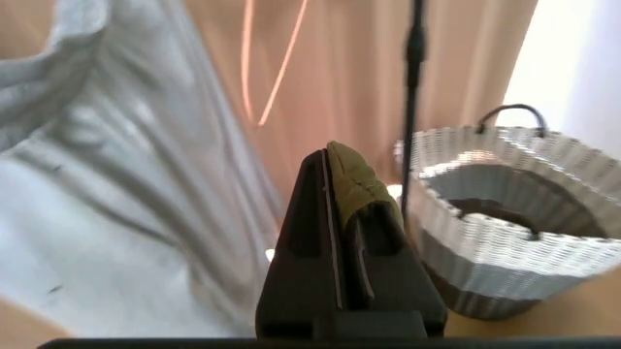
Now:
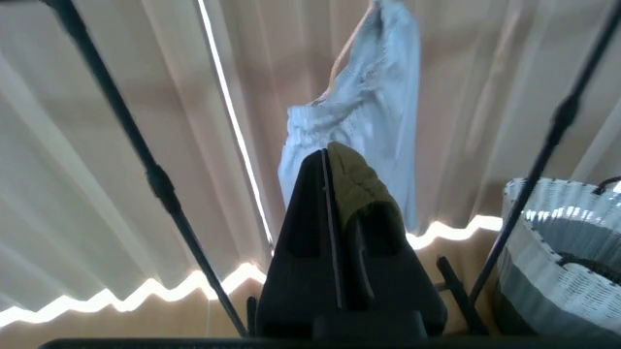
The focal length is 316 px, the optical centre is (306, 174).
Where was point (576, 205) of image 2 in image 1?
[464, 149]
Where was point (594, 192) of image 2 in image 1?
[476, 132]
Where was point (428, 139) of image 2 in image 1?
[296, 114]
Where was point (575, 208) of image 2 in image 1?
[464, 153]
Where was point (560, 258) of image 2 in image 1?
[458, 211]
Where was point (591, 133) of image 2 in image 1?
[461, 74]
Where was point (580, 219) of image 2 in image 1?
[471, 163]
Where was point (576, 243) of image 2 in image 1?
[476, 188]
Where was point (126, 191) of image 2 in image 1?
out of view
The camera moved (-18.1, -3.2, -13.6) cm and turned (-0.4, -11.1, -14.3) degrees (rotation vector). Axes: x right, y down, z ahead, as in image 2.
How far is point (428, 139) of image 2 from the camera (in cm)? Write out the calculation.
Same point in image 1: (296, 114)
Lens distortion: small
With the camera's turn undone = (296, 114) rotated by (0.4, 11.1, 14.3) degrees = (373, 118)
Shift in x = 373 - 428 = -55 px
Pixels from centre = 373 - 306 = 67 px
Depth = (focal length · move right - pixels from centre · move ahead) / shift = (316 · (-18.1) - 67 · (-13.6)) / (-55) = (-5719.6 - (-911.2)) / (-55) = -4808.4 / (-55) = 87.4 cm
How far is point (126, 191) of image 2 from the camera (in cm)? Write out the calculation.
Same point in image 1: out of view, so can't triangulate
Estimated depth ≈ 85.9 cm
